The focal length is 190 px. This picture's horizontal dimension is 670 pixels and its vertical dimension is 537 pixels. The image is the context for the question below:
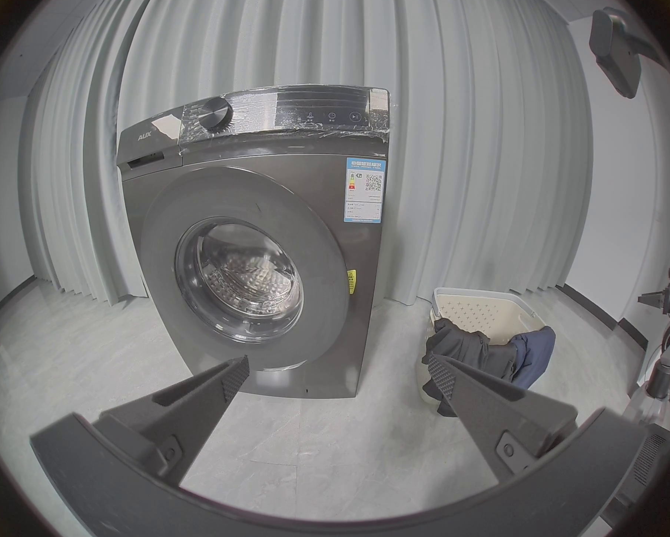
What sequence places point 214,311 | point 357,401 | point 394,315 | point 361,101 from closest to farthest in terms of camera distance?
point 361,101 < point 214,311 < point 357,401 < point 394,315

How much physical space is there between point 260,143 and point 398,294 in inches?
40.34

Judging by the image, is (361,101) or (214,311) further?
(214,311)

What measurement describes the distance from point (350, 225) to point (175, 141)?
0.36 m

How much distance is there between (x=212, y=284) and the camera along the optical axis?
465 mm

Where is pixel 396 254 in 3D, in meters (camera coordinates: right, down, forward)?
(0.334, -0.073, 1.022)

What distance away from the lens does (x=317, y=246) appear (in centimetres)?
31.0

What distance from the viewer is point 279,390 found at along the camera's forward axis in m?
0.55

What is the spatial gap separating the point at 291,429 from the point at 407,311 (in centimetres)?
82.4

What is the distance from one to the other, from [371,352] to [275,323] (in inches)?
20.47

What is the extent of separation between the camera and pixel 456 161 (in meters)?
0.77

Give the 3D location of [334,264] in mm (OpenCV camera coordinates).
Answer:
(0, -6, 319)

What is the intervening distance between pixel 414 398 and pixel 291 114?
0.86m

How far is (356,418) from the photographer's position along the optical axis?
53.1cm

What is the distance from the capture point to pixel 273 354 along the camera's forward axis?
1.395 ft

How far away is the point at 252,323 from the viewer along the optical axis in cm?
46.1

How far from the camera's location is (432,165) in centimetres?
75.6

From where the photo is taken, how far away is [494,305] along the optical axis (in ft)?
1.93

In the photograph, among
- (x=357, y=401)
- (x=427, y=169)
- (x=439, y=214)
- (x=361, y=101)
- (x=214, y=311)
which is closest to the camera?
(x=361, y=101)

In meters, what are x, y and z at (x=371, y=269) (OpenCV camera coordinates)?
(0.071, 0.002, 0.373)

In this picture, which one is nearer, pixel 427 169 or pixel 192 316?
pixel 192 316

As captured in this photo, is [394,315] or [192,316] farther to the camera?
[394,315]

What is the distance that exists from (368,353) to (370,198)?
0.68 m
